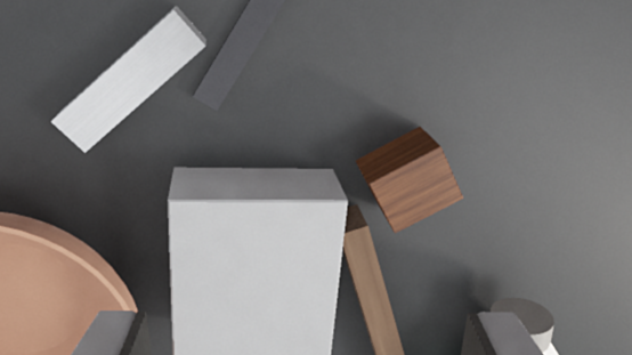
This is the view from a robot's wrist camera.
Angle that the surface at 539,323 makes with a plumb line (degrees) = 0
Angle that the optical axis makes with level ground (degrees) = 65
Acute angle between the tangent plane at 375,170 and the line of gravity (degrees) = 0
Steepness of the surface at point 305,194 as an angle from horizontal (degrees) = 89
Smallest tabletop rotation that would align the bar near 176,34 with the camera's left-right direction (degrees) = 38
